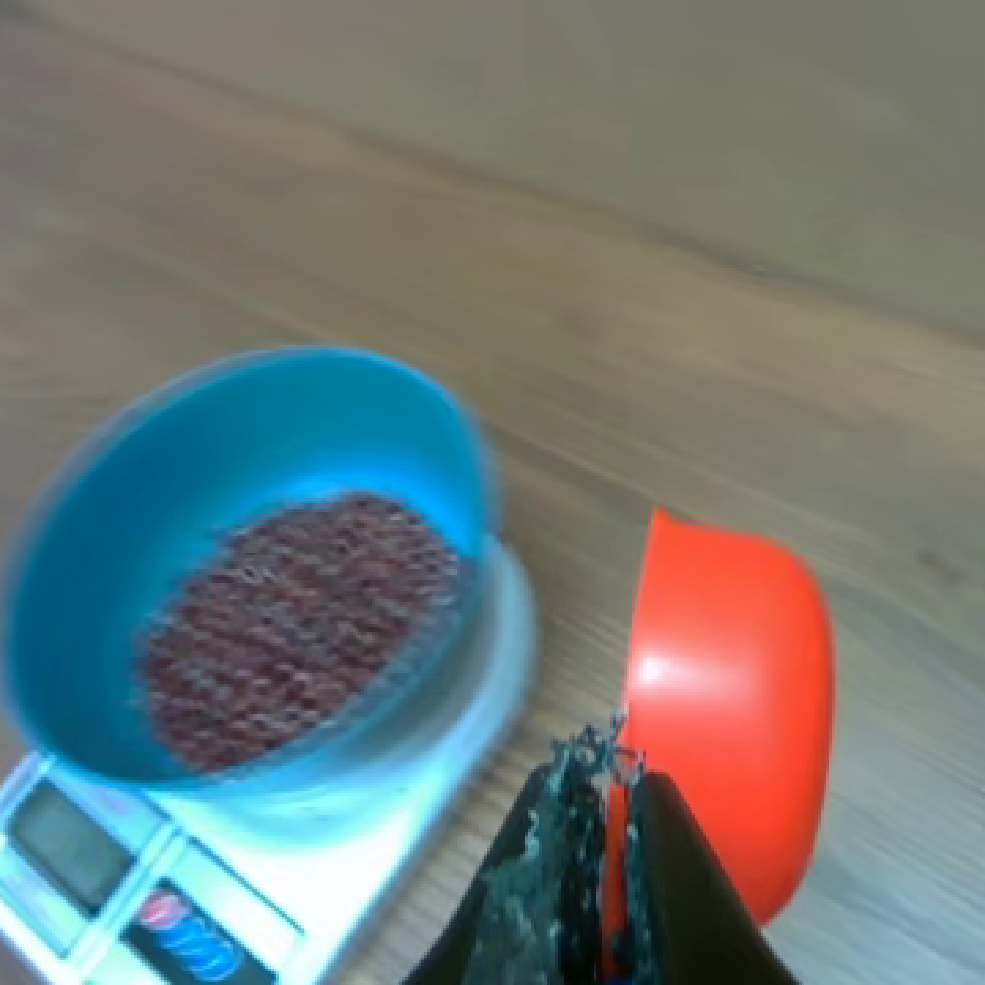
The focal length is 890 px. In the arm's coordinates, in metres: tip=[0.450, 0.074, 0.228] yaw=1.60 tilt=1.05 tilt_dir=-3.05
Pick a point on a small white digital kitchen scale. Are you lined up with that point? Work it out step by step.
Small white digital kitchen scale: pixel (135, 887)
Going straight down, the gripper lands: below the picture
Gap right in the picture ≈ -0.201 m
Gap up in the picture ≈ 0.039 m
Picture right, in the arm's axes = (cos(yaw), sin(yaw)) = (cos(1.60), sin(1.60)) = (-0.029, 1.000)
Picture up, in the arm's axes = (-sin(yaw), cos(yaw)) = (-1.000, -0.029)
Move = gap right × picture right + gap up × picture up = -0.201 × (-0.029, 1.000) + 0.039 × (-1.000, -0.029) = (-0.033, -0.202) m
Target = tip + move = (0.450, 0.074) + (-0.033, -0.202) = (0.417, -0.128) m
Distance to move = √((-0.033)² + (-0.202)²) = 0.205 m
Lined up (within 0.02 m)? 0.205 ≥ 0.02, so no
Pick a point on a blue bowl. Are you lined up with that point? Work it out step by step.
Blue bowl: pixel (288, 425)
Going straight down, the gripper lands: below the picture
Gap right in the picture ≈ -0.155 m
Gap up in the picture ≈ 0.201 m
Picture right, in the arm's axes = (cos(yaw), sin(yaw)) = (cos(1.60), sin(1.60)) = (-0.029, 1.000)
Picture up, in the arm's axes = (-sin(yaw), cos(yaw)) = (-1.000, -0.029)
Move = gap right × picture right + gap up × picture up = -0.155 × (-0.029, 1.000) + 0.201 × (-1.000, -0.029) = (-0.197, -0.161) m
Target = tip + move = (0.450, 0.074) + (-0.197, -0.161) = (0.253, -0.087) m
Distance to move = √((-0.197)² + (-0.161)²) = 0.254 m
Lined up (within 0.02 m)? 0.254 ≥ 0.02, so no
